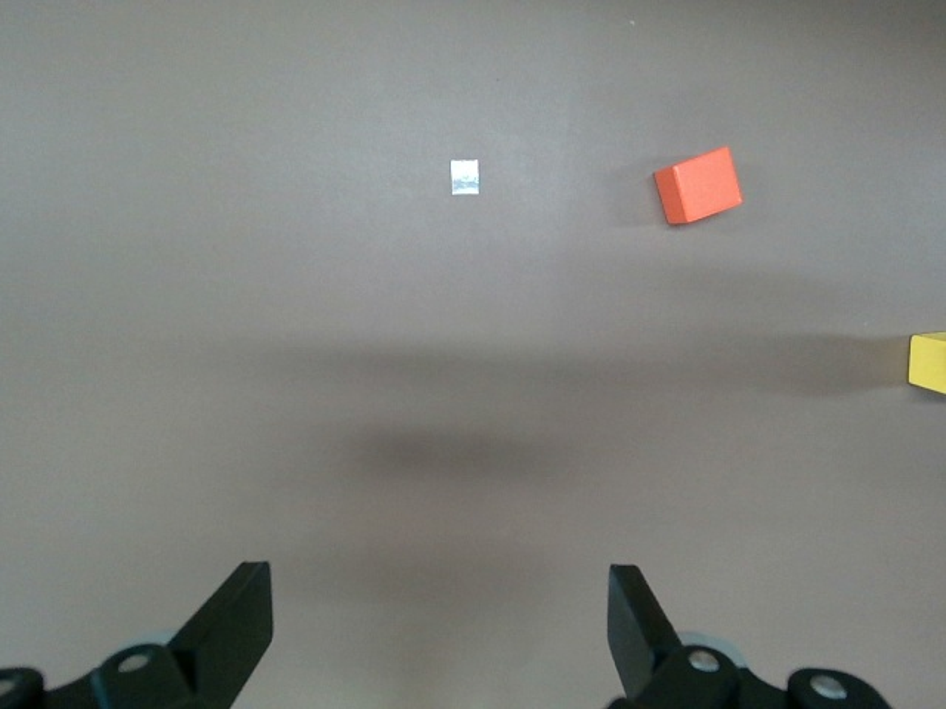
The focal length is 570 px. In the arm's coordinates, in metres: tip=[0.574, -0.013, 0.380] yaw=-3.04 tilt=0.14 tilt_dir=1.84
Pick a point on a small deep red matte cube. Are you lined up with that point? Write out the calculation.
Small deep red matte cube: at (698, 188)
Where the gripper would land: (456, 336)
Offset right in the image ≈ 0.206 m
Offset up in the image ≈ 0.129 m
Image right, in the arm's axes = (cos(yaw), sin(yaw)) = (cos(-3.04), sin(-3.04)) = (-0.995, -0.101)
Image up, in the arm's axes = (-sin(yaw), cos(yaw)) = (0.101, -0.995)
Move = offset right · image right + offset up · image up = 0.206 · (-0.995, -0.101) + 0.129 · (0.101, -0.995) = (-0.192, -0.149) m
Goal = tip + move = (0.574, -0.013) + (-0.192, -0.149) = (0.382, -0.162) m
Length of the move = √((-0.192)² + (-0.149)²) = 0.243 m
Lined up (within 0.02 m)? 0.243 ≥ 0.02, so no
